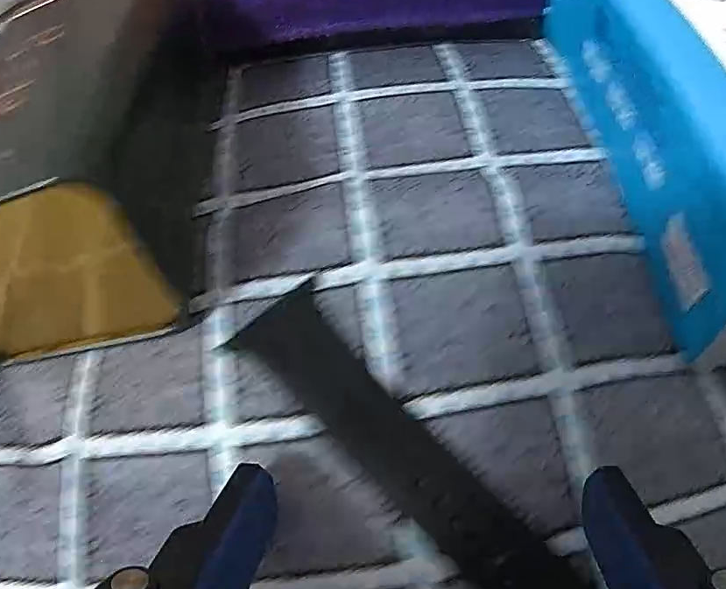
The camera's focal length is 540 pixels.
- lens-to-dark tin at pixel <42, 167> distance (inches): 3.7
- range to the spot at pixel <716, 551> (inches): 3.8
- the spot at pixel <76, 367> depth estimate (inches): 5.5
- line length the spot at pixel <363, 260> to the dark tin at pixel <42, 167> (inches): 3.5
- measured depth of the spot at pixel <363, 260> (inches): 5.9
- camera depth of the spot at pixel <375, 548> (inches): 4.3
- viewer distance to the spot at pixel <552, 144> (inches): 6.7
